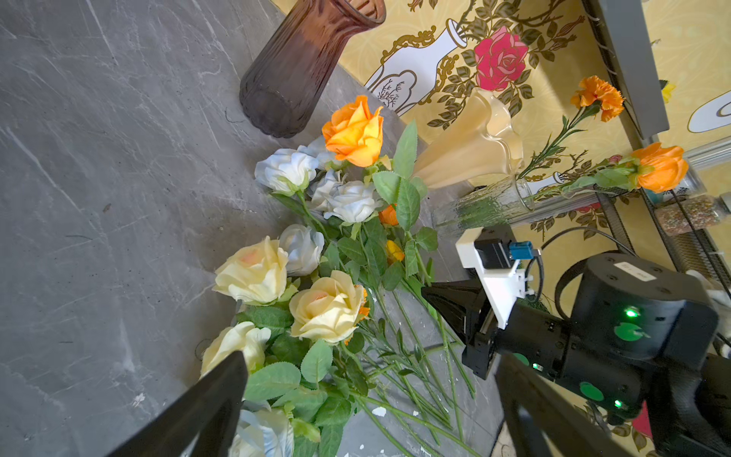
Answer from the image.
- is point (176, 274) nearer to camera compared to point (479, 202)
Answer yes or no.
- yes
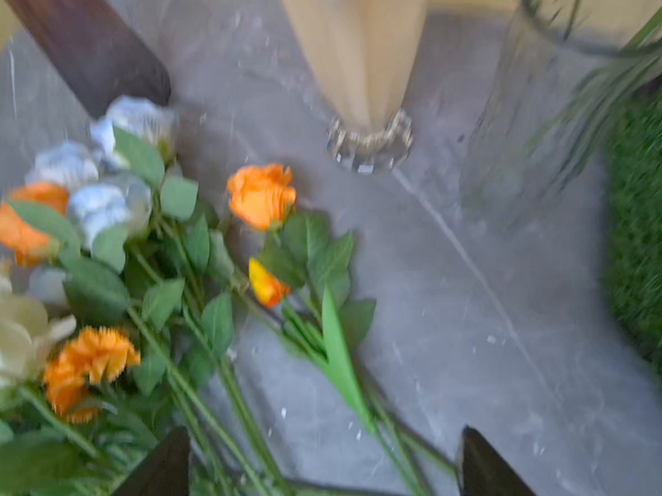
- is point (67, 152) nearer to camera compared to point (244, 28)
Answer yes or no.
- yes
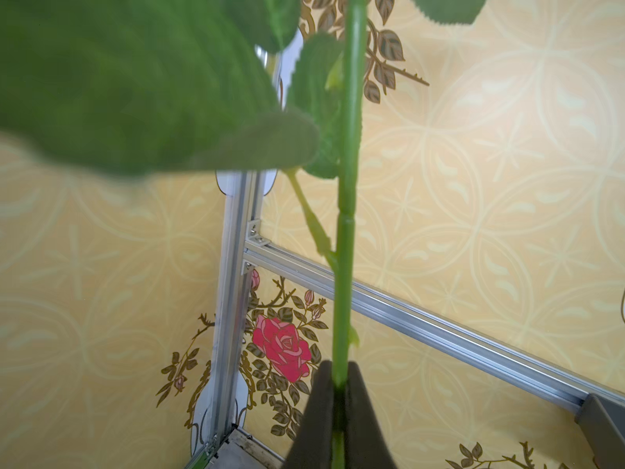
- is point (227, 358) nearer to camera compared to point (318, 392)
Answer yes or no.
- no
